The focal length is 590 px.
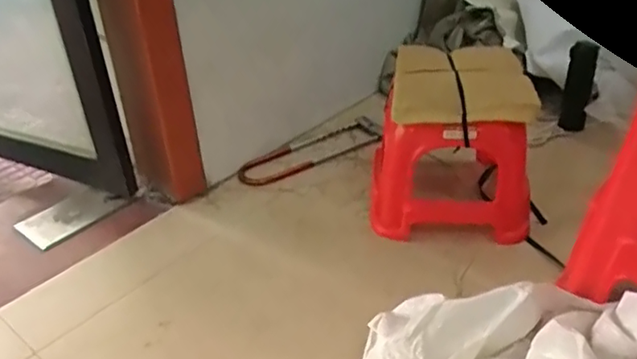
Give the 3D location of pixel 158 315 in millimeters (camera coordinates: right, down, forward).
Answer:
(-273, 232, 1001)

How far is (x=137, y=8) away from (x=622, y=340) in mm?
887

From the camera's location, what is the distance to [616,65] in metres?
1.449

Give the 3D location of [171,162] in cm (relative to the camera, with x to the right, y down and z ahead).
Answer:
(-30.5, -3.4, 122.2)

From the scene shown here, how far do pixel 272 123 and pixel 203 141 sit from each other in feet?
0.943

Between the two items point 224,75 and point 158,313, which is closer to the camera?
point 158,313

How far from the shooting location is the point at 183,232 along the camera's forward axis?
1157 mm

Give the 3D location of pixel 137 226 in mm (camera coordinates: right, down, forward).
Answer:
(-386, 100, 1251)

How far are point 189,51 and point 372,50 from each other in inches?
32.81

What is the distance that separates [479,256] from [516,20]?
0.812 metres

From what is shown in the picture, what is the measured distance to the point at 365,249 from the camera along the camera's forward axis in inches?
43.82

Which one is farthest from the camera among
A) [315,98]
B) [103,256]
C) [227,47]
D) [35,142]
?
[315,98]

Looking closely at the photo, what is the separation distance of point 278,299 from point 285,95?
667 millimetres

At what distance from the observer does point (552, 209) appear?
49.14 inches

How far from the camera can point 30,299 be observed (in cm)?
107.4

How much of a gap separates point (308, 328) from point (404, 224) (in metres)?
0.268

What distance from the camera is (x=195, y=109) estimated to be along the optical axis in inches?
47.40

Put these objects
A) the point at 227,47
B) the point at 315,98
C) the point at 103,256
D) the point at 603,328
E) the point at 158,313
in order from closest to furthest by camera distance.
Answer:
the point at 603,328 < the point at 158,313 < the point at 103,256 < the point at 227,47 < the point at 315,98

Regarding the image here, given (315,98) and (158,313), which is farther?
(315,98)

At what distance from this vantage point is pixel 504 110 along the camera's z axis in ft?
3.390

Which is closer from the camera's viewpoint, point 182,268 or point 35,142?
point 182,268

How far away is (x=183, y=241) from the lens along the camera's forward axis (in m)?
1.136

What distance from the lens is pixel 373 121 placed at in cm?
149.7
